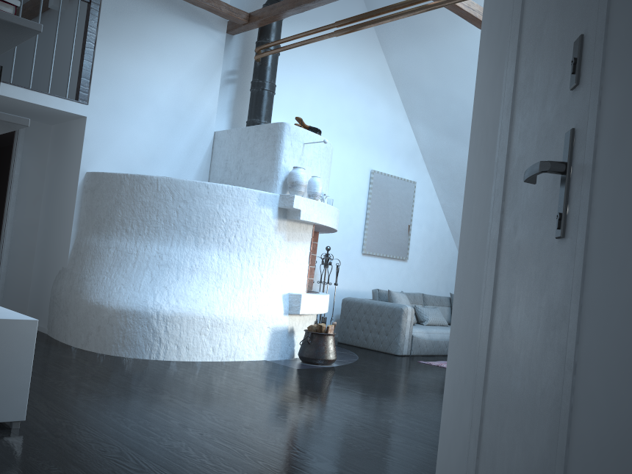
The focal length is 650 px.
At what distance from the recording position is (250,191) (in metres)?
6.15

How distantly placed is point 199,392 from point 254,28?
4.46 meters

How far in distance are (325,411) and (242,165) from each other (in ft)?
10.9

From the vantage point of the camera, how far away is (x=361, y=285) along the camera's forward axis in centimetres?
912

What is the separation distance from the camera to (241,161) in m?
6.81

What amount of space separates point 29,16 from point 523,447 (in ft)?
26.4

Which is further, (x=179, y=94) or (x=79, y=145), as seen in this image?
(x=179, y=94)

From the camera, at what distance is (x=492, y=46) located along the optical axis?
8.11ft

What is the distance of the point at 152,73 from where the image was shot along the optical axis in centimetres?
675

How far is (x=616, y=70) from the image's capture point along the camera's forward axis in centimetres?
107

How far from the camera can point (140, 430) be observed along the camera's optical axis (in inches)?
128

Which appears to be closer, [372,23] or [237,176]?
[372,23]

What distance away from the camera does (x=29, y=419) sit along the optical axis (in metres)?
3.22

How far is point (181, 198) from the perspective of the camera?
235 inches

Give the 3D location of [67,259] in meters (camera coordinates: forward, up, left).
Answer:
(6.24, -0.21, 2.34)

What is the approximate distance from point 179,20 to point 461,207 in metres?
5.11

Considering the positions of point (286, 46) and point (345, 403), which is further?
point (286, 46)

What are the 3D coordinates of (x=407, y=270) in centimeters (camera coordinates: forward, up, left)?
(977, -50, -138)

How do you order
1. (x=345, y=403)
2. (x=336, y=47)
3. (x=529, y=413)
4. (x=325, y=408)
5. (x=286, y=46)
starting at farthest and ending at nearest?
(x=336, y=47)
(x=286, y=46)
(x=345, y=403)
(x=325, y=408)
(x=529, y=413)

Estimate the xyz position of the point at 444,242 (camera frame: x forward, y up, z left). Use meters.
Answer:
(10.35, -0.09, -2.05)

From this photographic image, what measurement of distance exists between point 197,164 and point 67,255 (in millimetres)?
1675

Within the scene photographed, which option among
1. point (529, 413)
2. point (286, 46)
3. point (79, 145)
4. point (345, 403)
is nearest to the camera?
point (529, 413)

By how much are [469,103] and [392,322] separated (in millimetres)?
3204
